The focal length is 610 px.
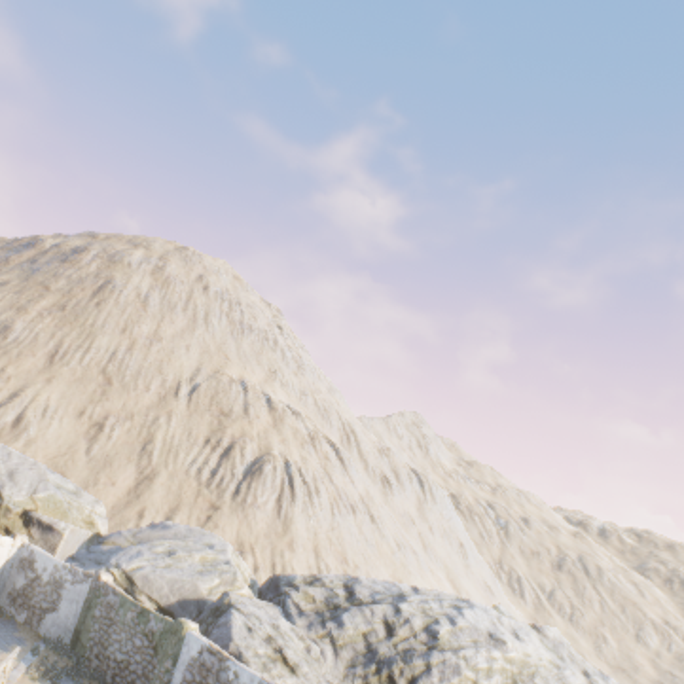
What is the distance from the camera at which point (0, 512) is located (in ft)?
94.5

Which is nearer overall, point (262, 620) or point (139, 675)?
point (139, 675)

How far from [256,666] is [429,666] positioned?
22.9 ft

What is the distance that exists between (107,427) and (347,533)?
2535 centimetres

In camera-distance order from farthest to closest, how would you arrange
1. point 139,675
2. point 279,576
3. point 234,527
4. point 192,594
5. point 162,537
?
point 234,527, point 162,537, point 279,576, point 192,594, point 139,675

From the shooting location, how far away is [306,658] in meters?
22.9

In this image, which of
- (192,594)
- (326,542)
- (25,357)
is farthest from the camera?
(25,357)

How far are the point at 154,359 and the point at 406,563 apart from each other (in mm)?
36068

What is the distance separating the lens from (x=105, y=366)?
213 feet

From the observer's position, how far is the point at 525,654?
2696cm

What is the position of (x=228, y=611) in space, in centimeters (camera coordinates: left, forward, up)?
(460, 2367, -1055)

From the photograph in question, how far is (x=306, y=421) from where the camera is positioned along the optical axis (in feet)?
249

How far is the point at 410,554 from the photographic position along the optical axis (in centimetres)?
6935

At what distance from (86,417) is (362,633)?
4060 cm

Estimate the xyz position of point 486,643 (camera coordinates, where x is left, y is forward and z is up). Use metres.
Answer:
(-5.65, 26.76, -12.47)

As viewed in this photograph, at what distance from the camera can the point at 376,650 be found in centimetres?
2478

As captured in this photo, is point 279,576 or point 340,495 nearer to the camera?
point 279,576

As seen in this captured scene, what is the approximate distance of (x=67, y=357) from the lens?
6327 cm

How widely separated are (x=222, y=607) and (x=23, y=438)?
3442 cm

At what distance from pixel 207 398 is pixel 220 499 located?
56.9 ft

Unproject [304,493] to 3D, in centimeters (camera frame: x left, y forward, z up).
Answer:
(409, 5889, -1465)

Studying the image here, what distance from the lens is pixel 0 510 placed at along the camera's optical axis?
94.6ft

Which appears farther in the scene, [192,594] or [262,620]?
[192,594]
